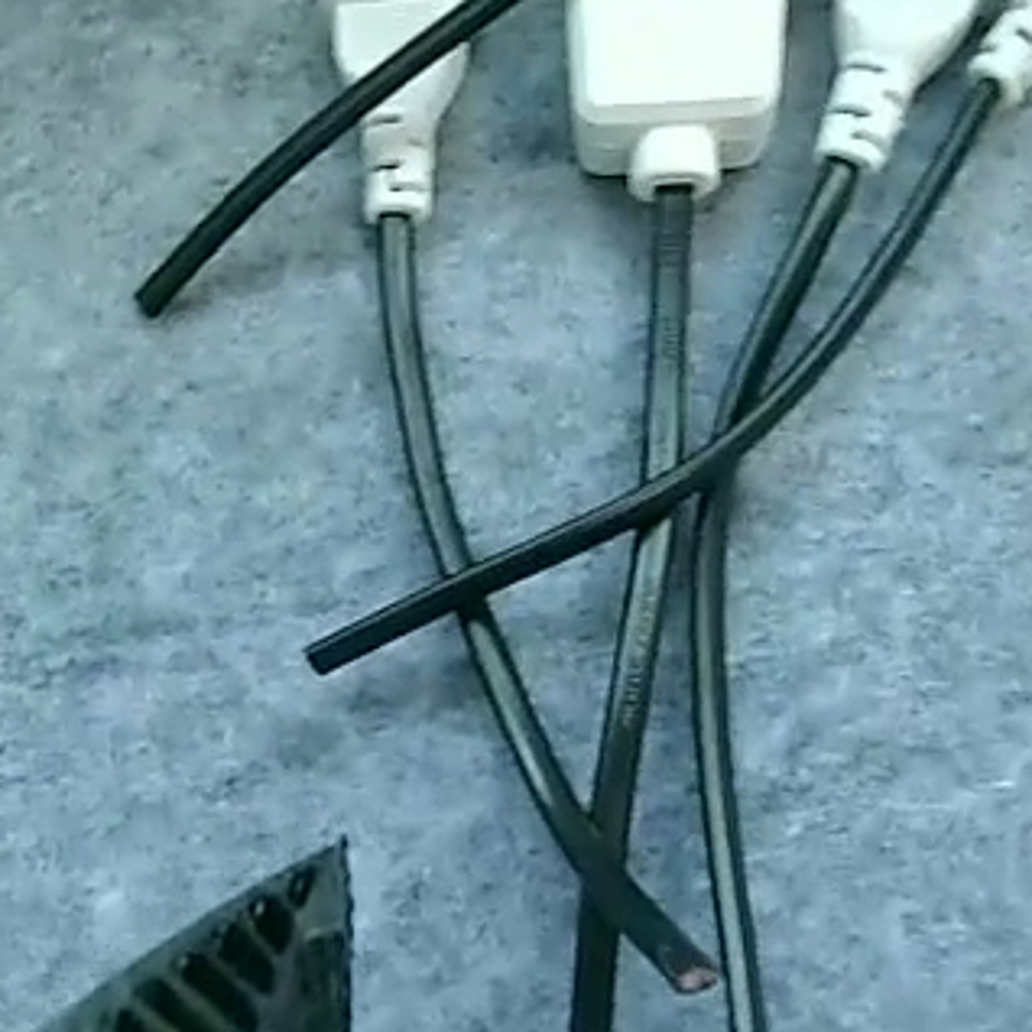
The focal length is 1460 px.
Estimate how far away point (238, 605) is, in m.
0.205
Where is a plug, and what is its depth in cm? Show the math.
Position in the image: (679, 1)
Opposite edges: (569, 56), (783, 56)
Size in pixels = 783 - 569 = 214 px
Real size: about 2.9 cm
Depth = focal length * real size / size in pixels = 1460 * 2.9 / 214 = 19.8 cm
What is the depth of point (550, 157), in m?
0.219
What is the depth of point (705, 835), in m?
0.181
